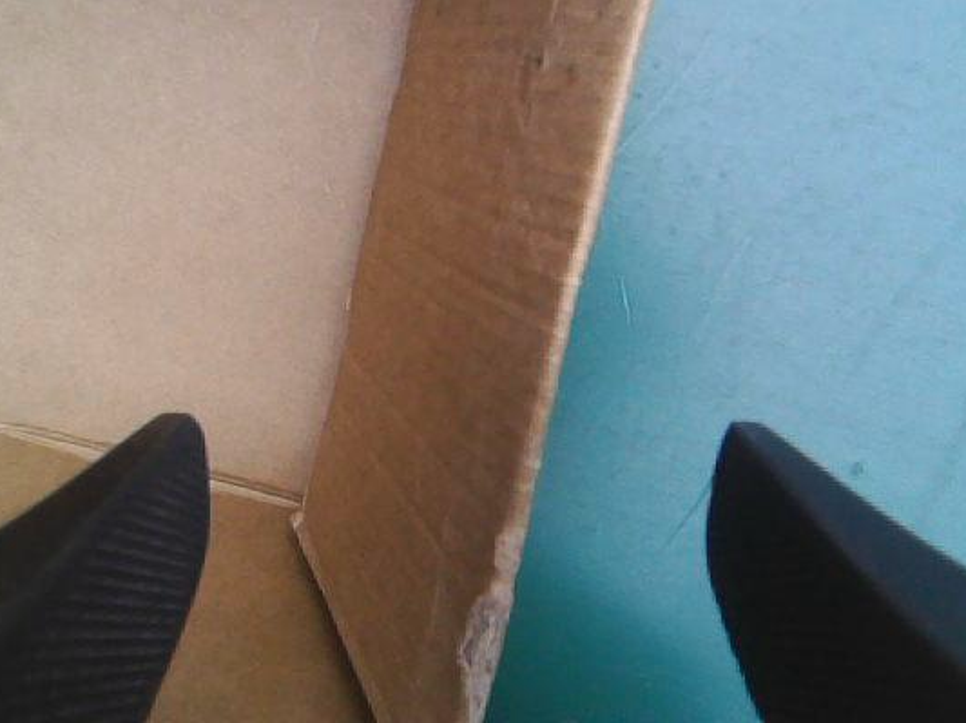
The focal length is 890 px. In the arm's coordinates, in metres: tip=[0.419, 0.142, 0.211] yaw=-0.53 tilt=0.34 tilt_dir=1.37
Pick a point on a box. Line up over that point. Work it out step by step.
Box: pixel (243, 134)
Spot straight below the gripper: (503, 344)
Offset right in the image ≈ -0.072 m
Offset up in the image ≈ 0.056 m
Image right, in the arm's axes = (cos(yaw), sin(yaw)) = (cos(-0.53), sin(-0.53)) = (0.863, -0.506)
Image up, in the arm's axes = (-sin(yaw), cos(yaw)) = (0.506, 0.863)
Move = offset right * image right + offset up * image up = -0.072 * (0.863, -0.506) + 0.056 * (0.506, 0.863) = (-0.034, 0.085) m
New position = tip + move = (0.419, 0.142) + (-0.034, 0.085) = (0.385, 0.227) m
Length of the move = sqrt((-0.034)^2 + 0.085^2) = 0.092 m
Lined up to begin with (within 0.02 m)? 0.092 >= 0.02, so no
